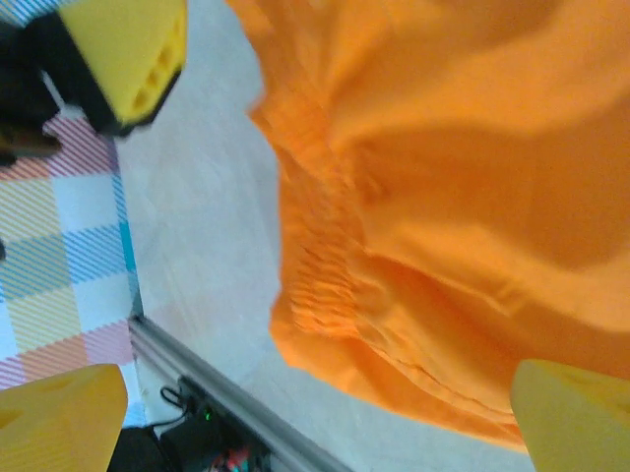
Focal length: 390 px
The estimated depth of the spot at x=595, y=375 from the camera is 7.8 cm.
The real-world distance between the spot at x=301, y=395 and the spot at x=103, y=123 is approximately 26.7 cm.
The Euclidean distance from the spot at x=595, y=375 to the spot at x=117, y=39 measures 20.7 cm.
Looking through the camera, the spot at x=301, y=395 is about 34.0 cm away.
The spot at x=543, y=380 lies at a distance from the spot at x=111, y=126 of about 19.3 cm.
The spot at x=590, y=409 sits 6.7 cm from the camera.
The estimated depth of the spot at x=543, y=380 from the camera is 8.1 cm.
By my estimate, the spot at x=103, y=123 is 18.0 cm from the camera.
